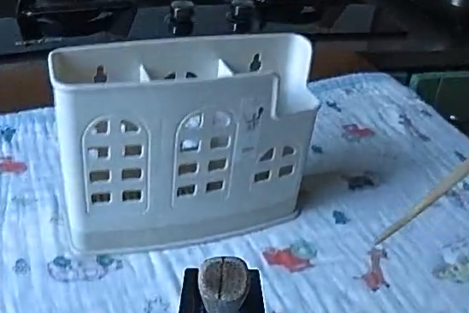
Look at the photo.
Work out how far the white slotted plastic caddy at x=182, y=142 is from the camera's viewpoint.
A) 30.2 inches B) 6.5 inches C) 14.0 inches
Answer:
C
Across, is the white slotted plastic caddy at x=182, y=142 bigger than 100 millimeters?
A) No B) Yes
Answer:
B
